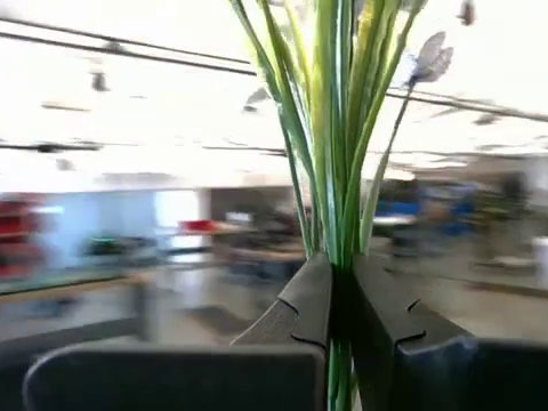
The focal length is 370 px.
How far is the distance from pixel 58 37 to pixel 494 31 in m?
4.20

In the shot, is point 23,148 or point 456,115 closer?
point 23,148

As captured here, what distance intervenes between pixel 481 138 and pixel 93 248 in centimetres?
480.8

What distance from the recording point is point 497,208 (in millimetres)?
4734

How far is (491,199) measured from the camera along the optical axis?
4777mm

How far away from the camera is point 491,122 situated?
478.2cm

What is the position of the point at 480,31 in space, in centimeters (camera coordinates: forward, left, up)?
(368.2, -215.1, 182.1)

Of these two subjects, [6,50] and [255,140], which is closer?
[6,50]

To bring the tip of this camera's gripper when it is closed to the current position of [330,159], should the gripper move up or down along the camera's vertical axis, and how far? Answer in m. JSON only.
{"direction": "up", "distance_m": 0.032}

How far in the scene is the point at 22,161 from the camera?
363.5cm

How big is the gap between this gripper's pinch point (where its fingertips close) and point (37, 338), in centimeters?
307.0

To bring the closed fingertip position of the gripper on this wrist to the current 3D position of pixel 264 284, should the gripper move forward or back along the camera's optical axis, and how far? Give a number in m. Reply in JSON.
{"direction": "forward", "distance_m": 3.919}

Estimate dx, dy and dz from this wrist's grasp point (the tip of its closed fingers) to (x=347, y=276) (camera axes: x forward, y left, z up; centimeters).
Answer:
(-2.1, 0.2, 0.3)

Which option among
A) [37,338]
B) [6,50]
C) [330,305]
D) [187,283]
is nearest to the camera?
[330,305]

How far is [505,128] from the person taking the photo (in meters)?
4.76

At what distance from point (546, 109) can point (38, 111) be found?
580.9 centimetres

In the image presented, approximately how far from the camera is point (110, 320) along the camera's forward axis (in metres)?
2.86

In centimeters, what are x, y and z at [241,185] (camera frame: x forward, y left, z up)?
(445.5, 37.7, 23.6)

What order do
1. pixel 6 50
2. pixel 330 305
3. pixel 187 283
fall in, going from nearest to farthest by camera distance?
pixel 330 305, pixel 6 50, pixel 187 283

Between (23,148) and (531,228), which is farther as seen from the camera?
(531,228)

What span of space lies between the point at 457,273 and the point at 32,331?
15.111 ft

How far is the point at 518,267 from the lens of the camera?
4539 mm

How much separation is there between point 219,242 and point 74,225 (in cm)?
147.2

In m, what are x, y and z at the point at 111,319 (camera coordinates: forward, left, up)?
(2.884, 1.222, -0.859)

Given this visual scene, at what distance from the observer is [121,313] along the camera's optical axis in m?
2.96

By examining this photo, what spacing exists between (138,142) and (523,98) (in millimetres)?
4626

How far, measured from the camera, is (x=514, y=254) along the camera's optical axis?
4596 mm
